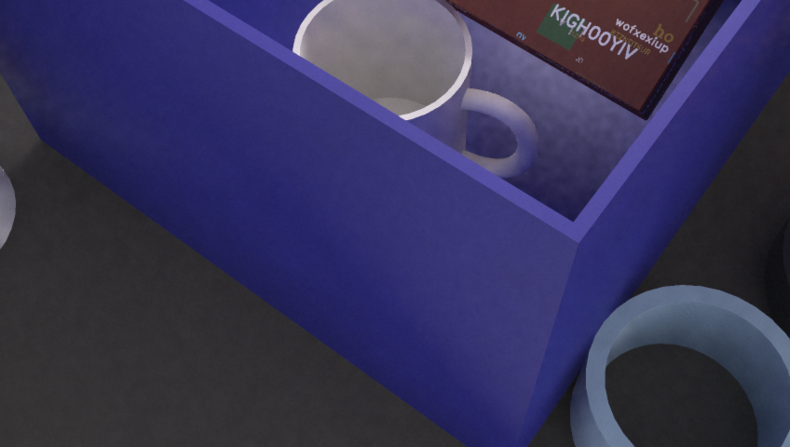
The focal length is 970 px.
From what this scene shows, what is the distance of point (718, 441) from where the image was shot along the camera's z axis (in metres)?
0.433

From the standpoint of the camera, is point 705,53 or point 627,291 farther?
point 627,291

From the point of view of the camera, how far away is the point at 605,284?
33.6 centimetres

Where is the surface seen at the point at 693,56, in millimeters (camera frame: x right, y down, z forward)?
(164, -92, 534)

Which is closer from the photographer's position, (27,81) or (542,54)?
(542,54)

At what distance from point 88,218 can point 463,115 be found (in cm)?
20.0

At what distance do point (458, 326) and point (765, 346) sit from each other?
0.519ft

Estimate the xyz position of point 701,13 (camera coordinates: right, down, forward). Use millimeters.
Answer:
(125, -85, 394)

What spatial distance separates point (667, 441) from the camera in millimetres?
433

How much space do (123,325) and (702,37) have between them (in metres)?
0.346

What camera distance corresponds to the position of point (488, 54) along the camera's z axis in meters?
0.537

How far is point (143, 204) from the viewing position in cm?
48.3

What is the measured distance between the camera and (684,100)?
255mm

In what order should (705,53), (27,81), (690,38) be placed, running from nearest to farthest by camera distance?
(705,53) < (690,38) < (27,81)

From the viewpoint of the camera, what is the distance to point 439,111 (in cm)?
41.5

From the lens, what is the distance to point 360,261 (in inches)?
13.52

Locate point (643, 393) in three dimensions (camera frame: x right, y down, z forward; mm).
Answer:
(114, 78, 445)

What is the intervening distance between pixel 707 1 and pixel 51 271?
33.0 centimetres

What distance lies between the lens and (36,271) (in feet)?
1.581

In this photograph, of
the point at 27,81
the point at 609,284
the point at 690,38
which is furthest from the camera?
the point at 27,81

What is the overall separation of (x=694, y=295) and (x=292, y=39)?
26.4 cm

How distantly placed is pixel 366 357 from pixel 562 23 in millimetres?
167
